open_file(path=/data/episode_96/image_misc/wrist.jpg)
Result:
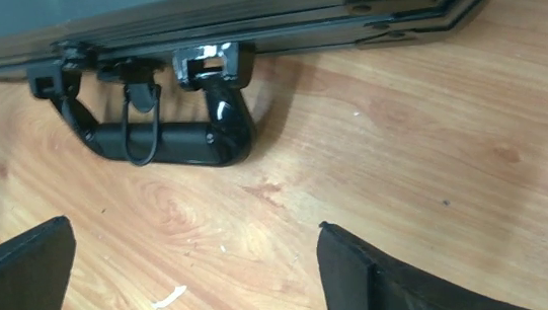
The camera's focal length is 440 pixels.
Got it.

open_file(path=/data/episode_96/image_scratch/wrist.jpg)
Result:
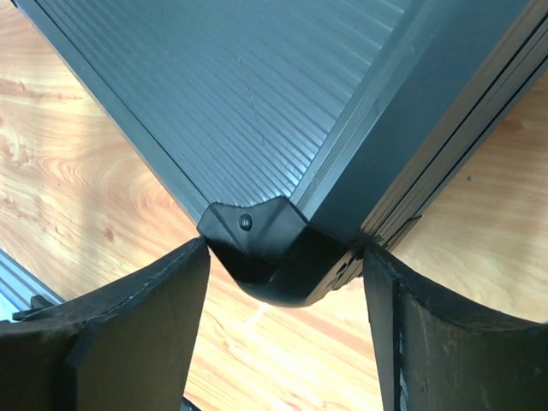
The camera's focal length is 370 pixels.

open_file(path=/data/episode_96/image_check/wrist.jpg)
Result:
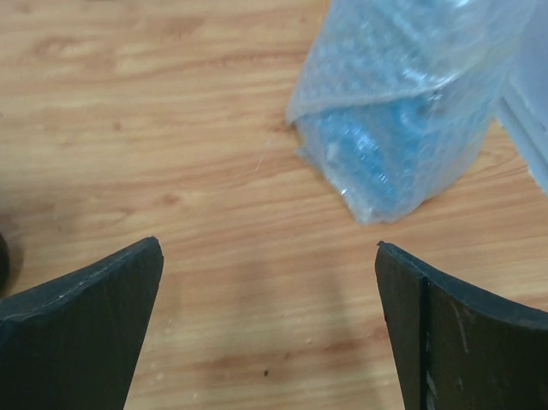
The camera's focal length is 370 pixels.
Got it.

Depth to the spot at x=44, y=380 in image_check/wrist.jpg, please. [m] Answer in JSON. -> {"result_m": 0.078}
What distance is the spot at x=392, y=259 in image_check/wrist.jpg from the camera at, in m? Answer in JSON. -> {"result_m": 0.123}
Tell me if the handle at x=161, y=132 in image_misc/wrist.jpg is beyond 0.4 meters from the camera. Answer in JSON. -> {"result": false}
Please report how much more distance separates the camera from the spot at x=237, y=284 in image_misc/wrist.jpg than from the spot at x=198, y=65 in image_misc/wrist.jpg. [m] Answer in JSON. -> {"result_m": 0.041}
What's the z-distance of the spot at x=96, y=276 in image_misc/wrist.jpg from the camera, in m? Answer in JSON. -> {"result_m": 0.302}
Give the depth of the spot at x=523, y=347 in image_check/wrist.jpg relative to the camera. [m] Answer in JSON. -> {"result_m": 0.055}
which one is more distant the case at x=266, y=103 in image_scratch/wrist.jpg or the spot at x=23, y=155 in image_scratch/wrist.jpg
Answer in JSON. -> {"result": "spot at x=23, y=155 in image_scratch/wrist.jpg"}
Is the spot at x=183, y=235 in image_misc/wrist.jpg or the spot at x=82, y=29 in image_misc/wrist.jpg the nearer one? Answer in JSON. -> {"result": "spot at x=82, y=29 in image_misc/wrist.jpg"}
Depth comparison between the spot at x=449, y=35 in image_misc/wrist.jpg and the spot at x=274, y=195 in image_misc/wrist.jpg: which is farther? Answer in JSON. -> {"result": "spot at x=274, y=195 in image_misc/wrist.jpg"}
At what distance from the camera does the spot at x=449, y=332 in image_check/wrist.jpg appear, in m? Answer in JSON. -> {"result_m": 0.081}
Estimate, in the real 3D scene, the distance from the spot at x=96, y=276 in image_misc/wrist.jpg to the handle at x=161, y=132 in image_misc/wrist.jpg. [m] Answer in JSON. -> {"result_m": 0.135}
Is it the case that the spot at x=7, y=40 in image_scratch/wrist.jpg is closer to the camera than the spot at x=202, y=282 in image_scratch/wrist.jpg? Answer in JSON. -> {"result": false}
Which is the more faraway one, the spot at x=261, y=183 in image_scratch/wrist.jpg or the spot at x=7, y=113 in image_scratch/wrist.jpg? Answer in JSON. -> {"result": "spot at x=7, y=113 in image_scratch/wrist.jpg"}
